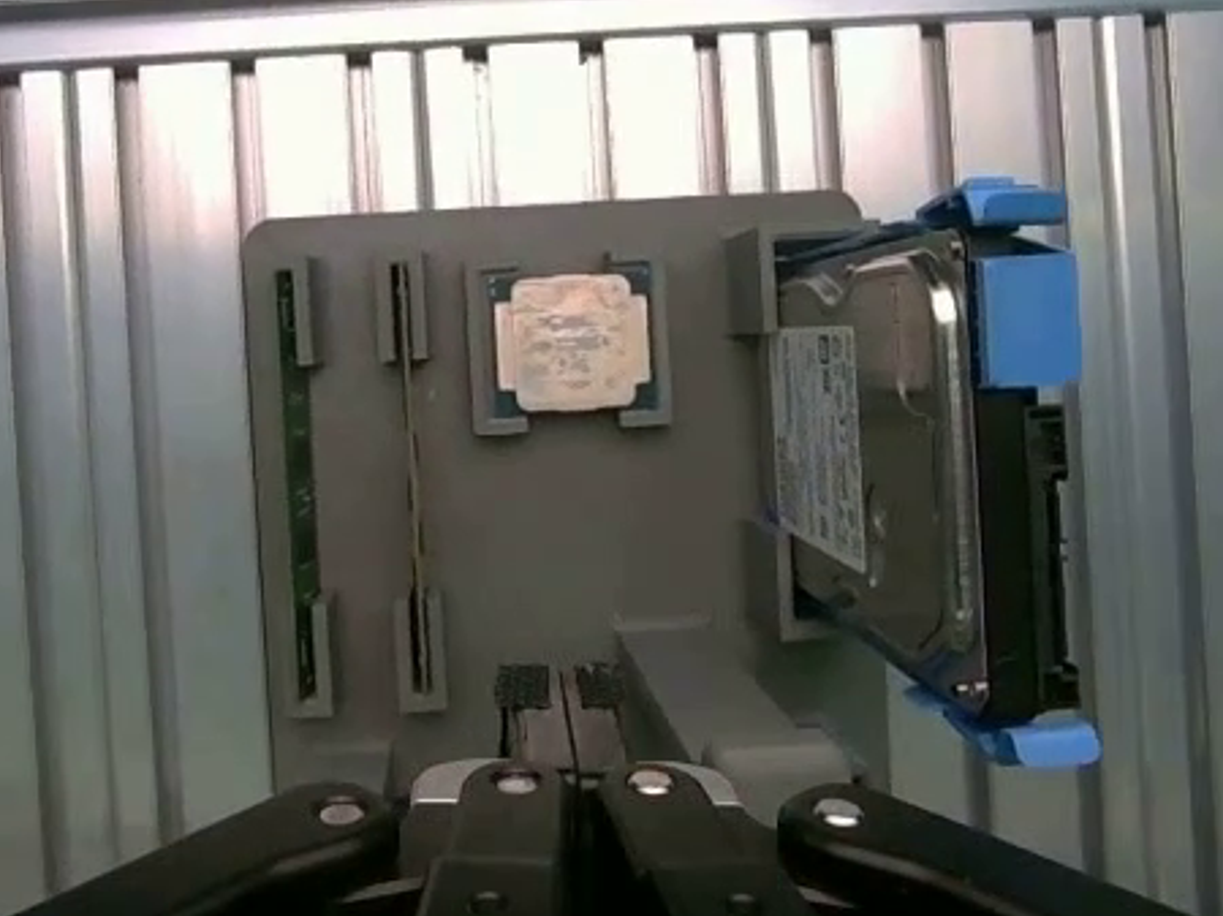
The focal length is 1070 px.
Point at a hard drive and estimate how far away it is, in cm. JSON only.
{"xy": [919, 351], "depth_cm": 22.7}
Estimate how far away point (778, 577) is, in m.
0.323
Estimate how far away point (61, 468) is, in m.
0.361
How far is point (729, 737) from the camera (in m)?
0.234
